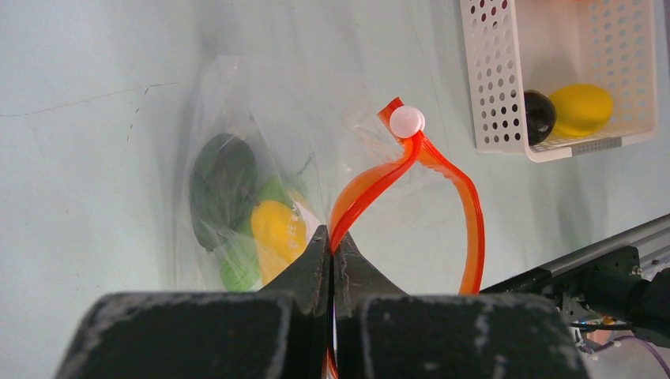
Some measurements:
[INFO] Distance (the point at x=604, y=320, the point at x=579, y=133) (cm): 28.5
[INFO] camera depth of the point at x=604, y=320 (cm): 48.4
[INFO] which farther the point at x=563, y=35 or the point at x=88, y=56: point at x=563, y=35
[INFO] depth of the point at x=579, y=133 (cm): 40.5
